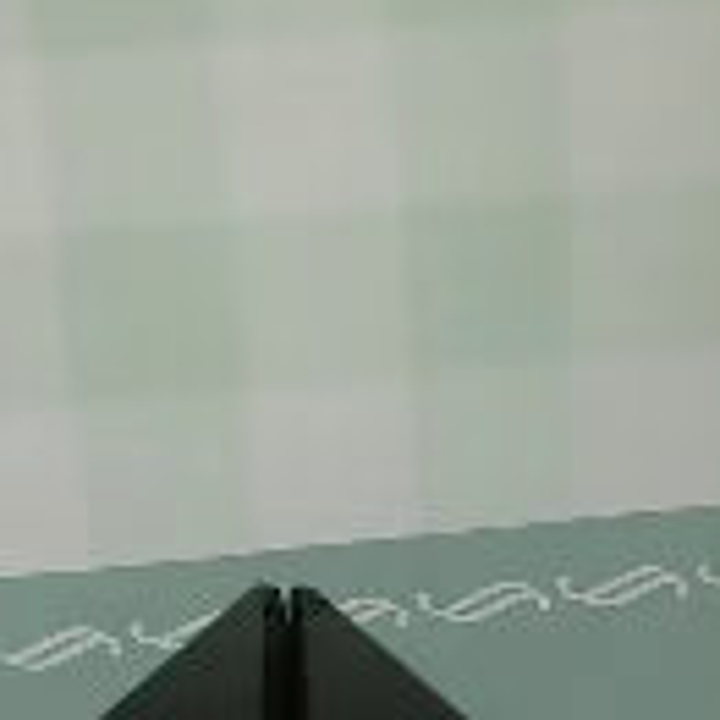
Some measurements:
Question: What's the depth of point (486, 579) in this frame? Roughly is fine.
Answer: 32 centimeters

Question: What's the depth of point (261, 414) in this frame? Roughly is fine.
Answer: 31 centimeters

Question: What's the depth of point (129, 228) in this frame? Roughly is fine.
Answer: 30 centimeters

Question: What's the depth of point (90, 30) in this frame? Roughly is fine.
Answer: 29 centimeters

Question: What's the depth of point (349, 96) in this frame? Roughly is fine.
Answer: 30 centimeters

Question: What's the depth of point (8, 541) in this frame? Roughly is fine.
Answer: 30 centimeters

